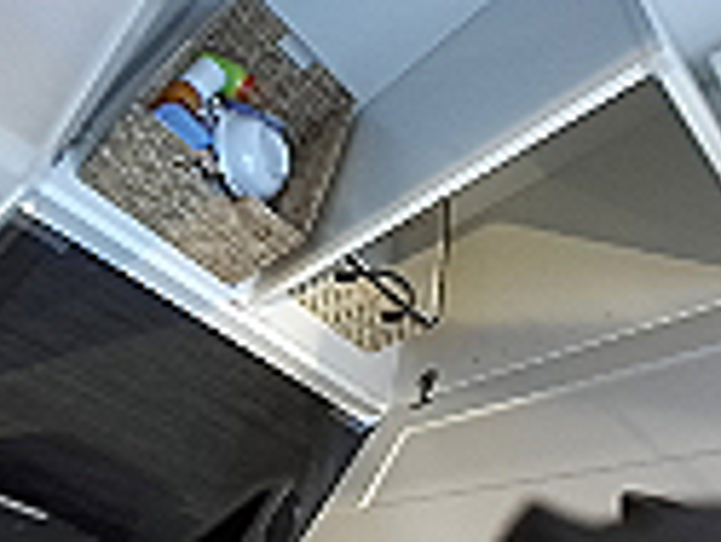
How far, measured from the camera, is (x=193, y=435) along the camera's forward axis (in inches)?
34.34

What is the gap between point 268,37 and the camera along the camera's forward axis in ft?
3.447

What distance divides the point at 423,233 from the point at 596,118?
1.494ft

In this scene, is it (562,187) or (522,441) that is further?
(562,187)

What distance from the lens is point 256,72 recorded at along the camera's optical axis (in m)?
1.104

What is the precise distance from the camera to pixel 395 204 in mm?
737

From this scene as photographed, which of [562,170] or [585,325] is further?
[562,170]

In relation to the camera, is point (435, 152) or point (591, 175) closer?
point (435, 152)

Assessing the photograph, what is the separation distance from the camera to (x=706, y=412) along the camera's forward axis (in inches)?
23.76

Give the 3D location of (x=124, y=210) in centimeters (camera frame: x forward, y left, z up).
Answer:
(84.6, 38.8, 9.9)

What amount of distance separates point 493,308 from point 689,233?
1.225 feet

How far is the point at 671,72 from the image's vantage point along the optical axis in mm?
494

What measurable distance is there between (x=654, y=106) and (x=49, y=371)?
1.212 meters

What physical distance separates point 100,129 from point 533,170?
2.996ft

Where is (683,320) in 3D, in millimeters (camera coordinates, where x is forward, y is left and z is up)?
(744, -465, -71)

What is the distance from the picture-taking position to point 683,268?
0.808m

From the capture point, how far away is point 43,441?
0.710 metres
